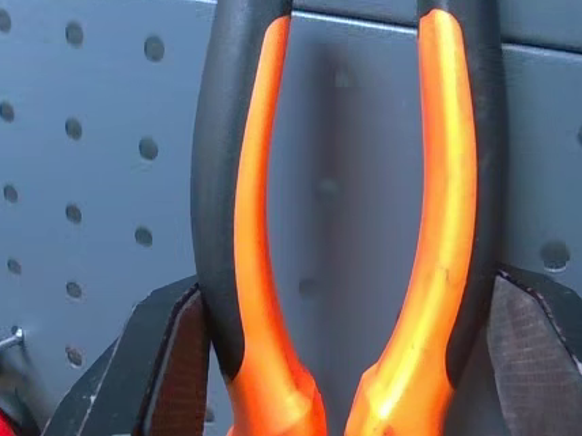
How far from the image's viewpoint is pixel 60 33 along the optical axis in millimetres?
135

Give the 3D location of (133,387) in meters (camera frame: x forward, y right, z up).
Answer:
(0.067, -0.020, -0.021)

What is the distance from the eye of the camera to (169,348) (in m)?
0.074

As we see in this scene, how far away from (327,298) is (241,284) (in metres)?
0.043

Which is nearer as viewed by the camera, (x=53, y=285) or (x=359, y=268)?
(x=359, y=268)

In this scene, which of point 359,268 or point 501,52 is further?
point 359,268

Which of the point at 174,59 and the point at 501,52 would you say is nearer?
the point at 501,52

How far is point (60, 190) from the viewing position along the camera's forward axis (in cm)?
14.7

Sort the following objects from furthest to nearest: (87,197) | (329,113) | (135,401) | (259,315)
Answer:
1. (87,197)
2. (329,113)
3. (259,315)
4. (135,401)

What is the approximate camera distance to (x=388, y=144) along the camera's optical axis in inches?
4.40

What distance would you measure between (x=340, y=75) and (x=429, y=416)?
2.71 inches

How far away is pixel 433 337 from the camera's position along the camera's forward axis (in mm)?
84

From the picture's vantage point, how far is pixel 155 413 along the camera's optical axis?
0.066m

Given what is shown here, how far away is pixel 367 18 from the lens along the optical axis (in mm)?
108

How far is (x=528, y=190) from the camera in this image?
103 mm

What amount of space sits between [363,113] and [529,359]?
0.192 ft

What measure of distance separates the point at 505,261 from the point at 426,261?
0.031 m

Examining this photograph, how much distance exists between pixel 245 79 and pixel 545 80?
0.184 ft

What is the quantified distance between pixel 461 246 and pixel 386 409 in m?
0.029

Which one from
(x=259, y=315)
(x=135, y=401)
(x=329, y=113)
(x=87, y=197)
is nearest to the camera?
(x=135, y=401)

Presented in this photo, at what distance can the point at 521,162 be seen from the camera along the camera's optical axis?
102 millimetres

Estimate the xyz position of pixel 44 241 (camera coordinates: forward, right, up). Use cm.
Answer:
(15.4, -7.1, -0.7)

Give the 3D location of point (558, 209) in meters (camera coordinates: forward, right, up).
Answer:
(0.102, 0.052, 0.002)
